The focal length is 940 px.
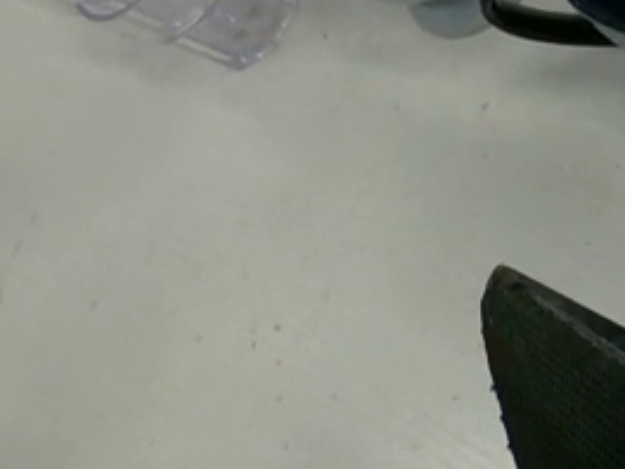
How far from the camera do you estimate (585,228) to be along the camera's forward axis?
0.348 metres

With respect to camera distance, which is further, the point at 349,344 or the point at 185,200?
the point at 185,200

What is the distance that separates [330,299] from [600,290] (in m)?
0.118

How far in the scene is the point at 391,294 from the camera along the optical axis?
1.292 feet

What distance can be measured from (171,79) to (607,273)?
0.273m

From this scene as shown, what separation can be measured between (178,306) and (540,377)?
0.358 metres

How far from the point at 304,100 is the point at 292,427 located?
0.501 feet

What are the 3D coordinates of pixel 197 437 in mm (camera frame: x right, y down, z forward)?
(-54, 94, 442)

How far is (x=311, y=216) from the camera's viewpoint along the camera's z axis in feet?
1.414

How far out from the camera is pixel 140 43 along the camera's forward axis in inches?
21.39

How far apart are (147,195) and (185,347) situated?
3.69 inches

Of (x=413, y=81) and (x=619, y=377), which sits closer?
(x=619, y=377)

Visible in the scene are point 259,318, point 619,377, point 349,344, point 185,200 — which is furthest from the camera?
point 185,200

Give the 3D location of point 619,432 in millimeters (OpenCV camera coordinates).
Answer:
(32, 21, 105)

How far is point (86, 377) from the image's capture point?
0.502 meters

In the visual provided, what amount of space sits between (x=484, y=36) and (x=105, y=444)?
10.80 inches

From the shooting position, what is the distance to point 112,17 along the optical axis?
1.368 ft

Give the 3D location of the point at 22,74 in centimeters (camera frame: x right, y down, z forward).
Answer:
(-20.0, -11.0, 62.1)

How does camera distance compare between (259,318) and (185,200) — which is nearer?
(259,318)

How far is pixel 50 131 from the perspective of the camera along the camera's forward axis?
0.582 meters

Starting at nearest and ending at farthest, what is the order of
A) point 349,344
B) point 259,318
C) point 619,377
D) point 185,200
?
1. point 619,377
2. point 349,344
3. point 259,318
4. point 185,200

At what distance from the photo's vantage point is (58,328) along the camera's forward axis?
529 millimetres

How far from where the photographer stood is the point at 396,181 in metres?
0.405
